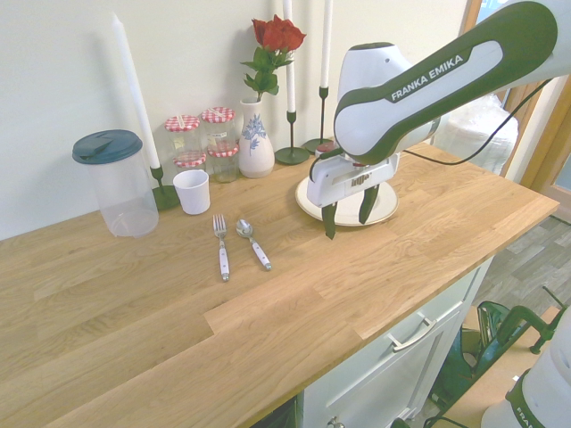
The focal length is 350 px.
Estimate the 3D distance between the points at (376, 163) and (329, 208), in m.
0.20
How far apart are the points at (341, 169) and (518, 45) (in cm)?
31.8
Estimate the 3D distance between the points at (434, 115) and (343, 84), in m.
0.20
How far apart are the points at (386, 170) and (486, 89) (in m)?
0.34
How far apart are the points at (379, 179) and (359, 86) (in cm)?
20.6
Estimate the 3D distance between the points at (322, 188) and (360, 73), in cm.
18.6
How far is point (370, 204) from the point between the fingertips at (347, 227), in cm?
6.6
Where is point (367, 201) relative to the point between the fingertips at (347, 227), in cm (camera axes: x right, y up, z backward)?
3.6, 5.4, 1.7
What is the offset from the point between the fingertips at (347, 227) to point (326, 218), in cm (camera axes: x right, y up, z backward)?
-4.8, 2.1, 5.0
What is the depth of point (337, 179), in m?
0.61
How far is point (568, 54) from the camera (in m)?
0.30
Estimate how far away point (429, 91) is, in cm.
36.6
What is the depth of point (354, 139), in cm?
44.1
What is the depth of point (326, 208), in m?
0.65
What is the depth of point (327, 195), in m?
0.61
